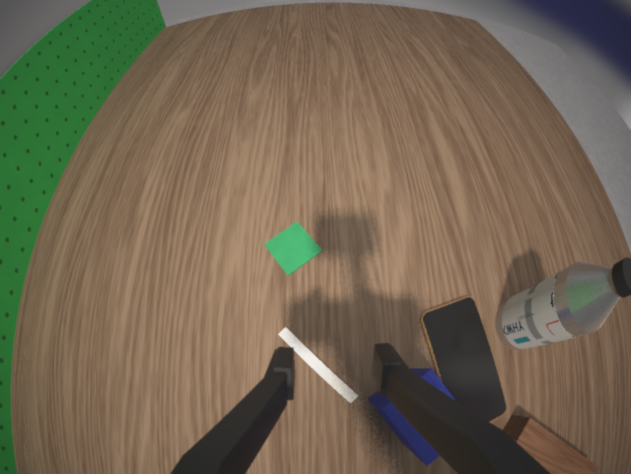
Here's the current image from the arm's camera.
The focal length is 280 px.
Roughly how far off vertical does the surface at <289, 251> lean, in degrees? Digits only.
90
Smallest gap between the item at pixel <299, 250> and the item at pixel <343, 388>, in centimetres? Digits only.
6.0
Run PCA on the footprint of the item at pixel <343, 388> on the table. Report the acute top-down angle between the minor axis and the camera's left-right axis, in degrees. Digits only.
42
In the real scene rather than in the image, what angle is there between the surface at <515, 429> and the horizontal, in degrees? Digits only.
90
